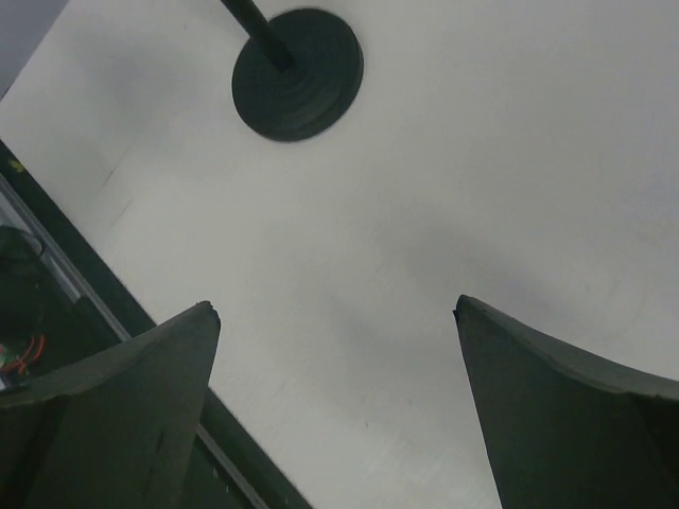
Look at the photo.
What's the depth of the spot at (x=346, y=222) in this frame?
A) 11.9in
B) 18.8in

A)

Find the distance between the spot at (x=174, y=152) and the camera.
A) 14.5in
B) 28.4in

A)

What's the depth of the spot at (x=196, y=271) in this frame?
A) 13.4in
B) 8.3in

A)

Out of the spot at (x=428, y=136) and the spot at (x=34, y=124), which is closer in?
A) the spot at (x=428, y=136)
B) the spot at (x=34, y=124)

A)

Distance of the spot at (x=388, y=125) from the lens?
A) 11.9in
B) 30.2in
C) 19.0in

A)

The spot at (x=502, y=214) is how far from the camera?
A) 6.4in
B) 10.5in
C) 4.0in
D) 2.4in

B)

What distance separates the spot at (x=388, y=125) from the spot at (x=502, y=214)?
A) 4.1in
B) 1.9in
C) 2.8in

A)

